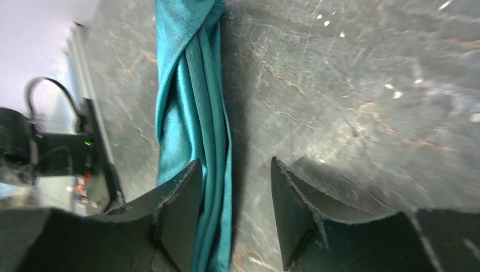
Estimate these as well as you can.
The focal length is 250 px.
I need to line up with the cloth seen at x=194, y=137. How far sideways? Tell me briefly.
Something like 3.0 cm left.
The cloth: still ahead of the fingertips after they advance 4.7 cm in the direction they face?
No
